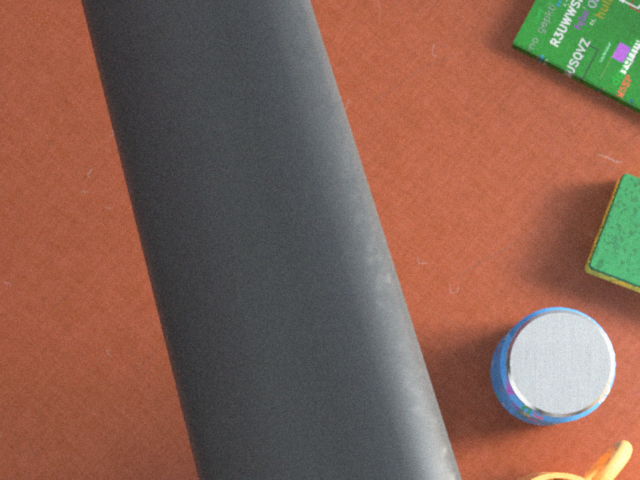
**Can I get the width of the jar, in centimetres? Format: JSON**
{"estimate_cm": 7}

**distance camera the jar
[centimetres] Format: JSON**
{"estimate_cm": 123}

